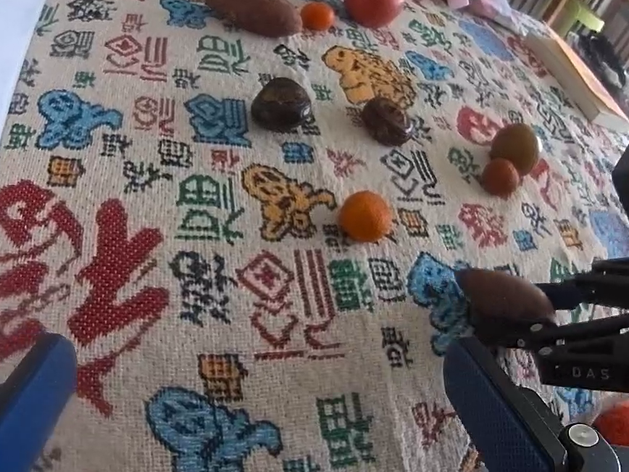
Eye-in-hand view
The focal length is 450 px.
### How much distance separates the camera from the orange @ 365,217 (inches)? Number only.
10.3

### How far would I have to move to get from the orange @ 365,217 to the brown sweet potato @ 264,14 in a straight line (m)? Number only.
0.215

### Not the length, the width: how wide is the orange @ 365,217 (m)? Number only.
0.032

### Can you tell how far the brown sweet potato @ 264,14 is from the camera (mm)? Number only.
369

